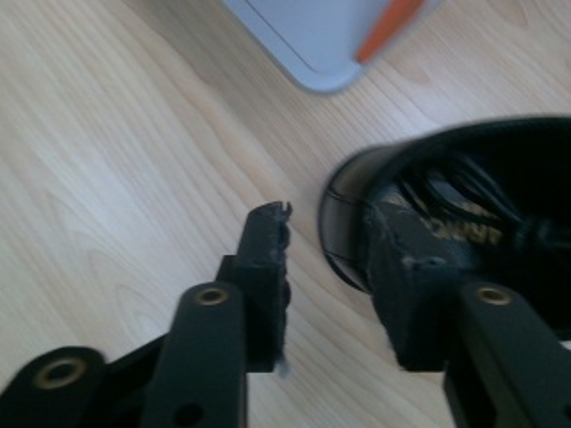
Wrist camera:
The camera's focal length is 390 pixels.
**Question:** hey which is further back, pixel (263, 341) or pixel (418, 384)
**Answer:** Pixel (418, 384)

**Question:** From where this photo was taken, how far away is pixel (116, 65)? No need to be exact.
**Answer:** 248 mm

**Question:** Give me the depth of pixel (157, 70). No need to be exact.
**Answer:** 243 mm

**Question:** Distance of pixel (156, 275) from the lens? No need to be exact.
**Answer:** 247 mm

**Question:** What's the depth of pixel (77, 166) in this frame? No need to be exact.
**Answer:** 255 mm

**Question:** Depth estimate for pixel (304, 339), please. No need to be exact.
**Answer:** 231 mm

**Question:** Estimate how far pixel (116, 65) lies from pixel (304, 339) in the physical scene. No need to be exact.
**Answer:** 207 mm

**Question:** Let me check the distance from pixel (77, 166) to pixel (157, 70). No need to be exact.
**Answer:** 82 mm

